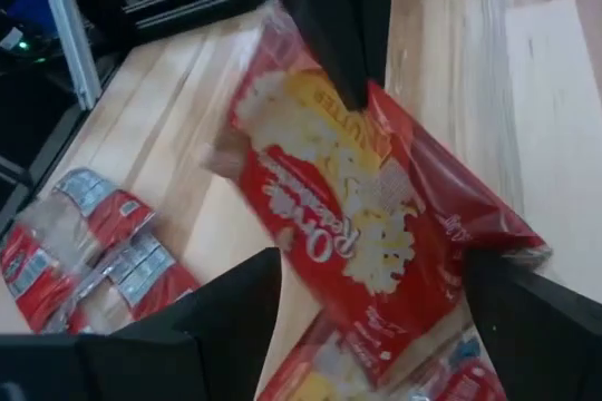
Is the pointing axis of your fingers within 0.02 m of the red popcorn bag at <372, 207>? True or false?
true
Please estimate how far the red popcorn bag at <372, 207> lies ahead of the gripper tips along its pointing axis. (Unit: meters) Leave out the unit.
0.023
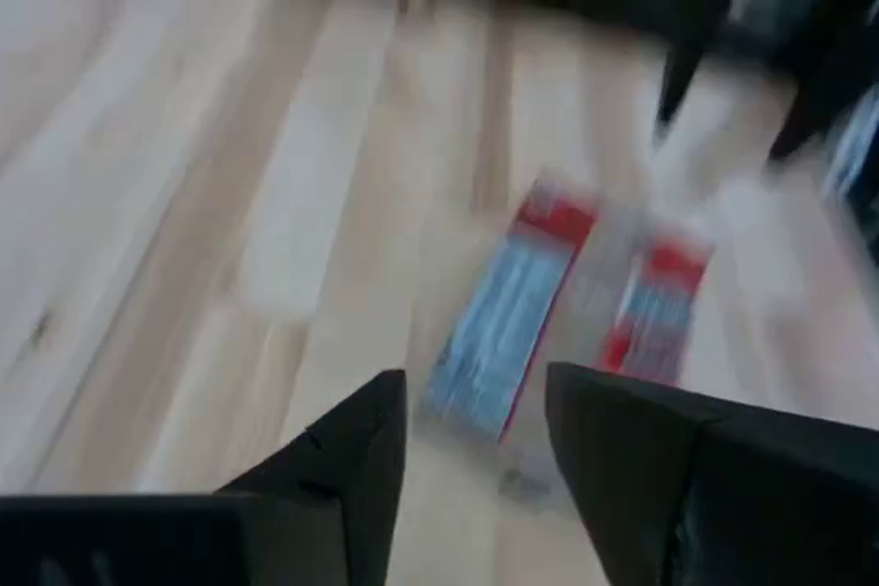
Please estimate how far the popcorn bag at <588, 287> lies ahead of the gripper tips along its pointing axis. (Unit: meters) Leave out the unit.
0.153
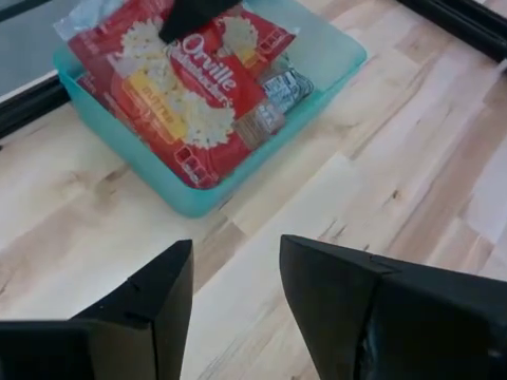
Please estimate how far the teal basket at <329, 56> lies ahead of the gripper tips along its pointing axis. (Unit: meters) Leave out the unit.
0.320
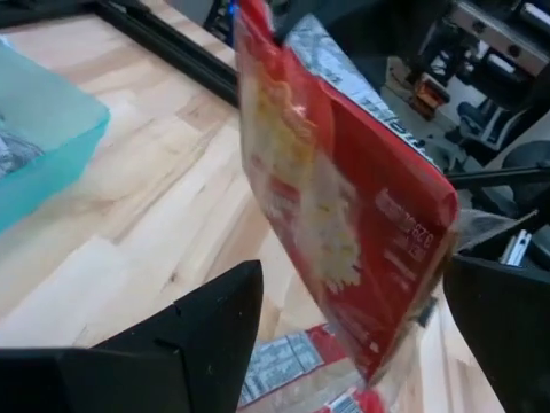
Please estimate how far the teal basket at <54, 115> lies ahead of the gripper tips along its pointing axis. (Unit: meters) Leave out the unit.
0.233
